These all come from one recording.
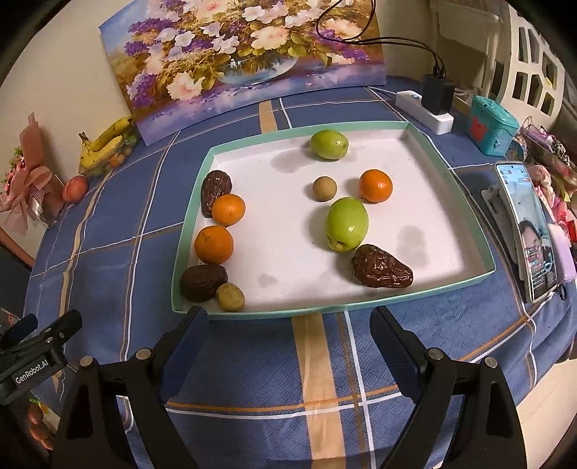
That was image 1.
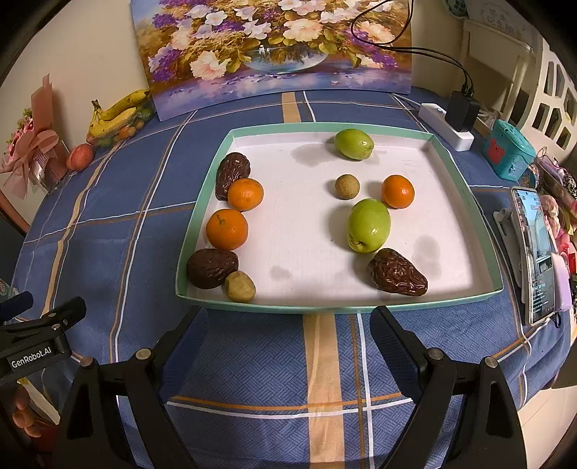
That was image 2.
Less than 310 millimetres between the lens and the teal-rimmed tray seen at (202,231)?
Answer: Yep
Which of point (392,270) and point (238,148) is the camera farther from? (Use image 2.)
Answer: Point (238,148)
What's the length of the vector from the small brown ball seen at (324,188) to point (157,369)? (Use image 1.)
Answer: 204 millimetres
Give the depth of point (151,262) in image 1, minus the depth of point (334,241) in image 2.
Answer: 38 millimetres
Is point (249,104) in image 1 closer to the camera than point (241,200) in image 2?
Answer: Nope
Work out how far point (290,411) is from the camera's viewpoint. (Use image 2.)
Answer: 132 millimetres
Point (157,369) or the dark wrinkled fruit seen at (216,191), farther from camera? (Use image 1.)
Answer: The dark wrinkled fruit seen at (216,191)
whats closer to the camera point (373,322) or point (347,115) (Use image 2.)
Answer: Point (373,322)
